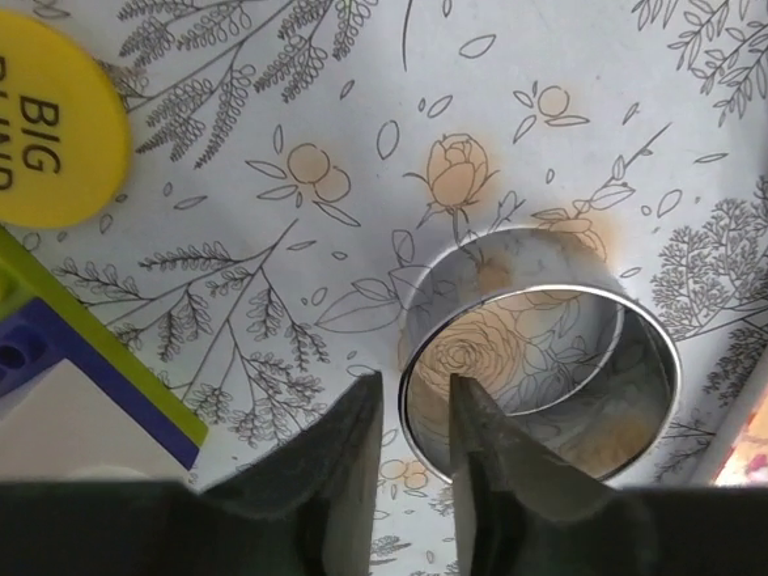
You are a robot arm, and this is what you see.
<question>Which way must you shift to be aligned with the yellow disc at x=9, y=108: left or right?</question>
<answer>Left, I think.</answer>
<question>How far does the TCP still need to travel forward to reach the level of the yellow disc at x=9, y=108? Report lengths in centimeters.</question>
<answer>About 3.9 centimeters.</answer>
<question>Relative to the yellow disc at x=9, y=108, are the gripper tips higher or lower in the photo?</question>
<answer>In the photo, the gripper tips appear lower than the yellow disc at x=9, y=108.</answer>
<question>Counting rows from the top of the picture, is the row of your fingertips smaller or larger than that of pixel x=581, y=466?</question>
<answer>The row number is smaller for the fingertips.</answer>
